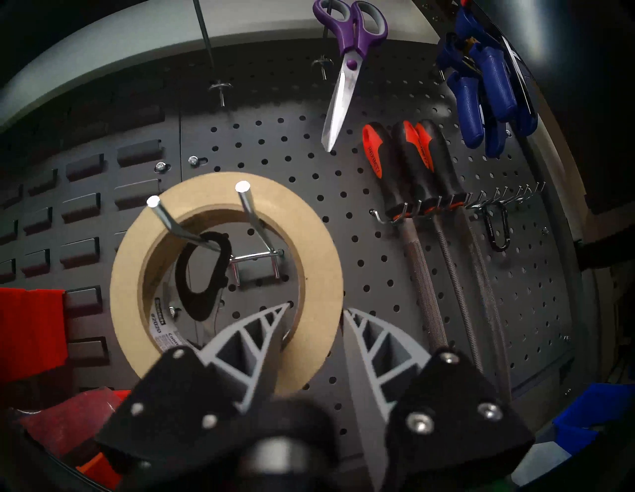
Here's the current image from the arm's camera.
<question>Estimate depth: the small scissors near (201,275). Answer in centimeters.</question>
<answer>22.3 centimeters</answer>
<question>Compute the depth of the surface at (422,95) in camera coordinates. Answer in centimeters.</question>
<answer>29.9 centimeters</answer>
<question>Which lies at a shorter distance from the camera: the surface at (249,309) or the surface at (530,201)?</question>
<answer>The surface at (249,309)</answer>
<question>farther from camera: the dark grey perforated metal pegboard near (378,240) than the surface at (305,60)?</question>
<answer>No</answer>
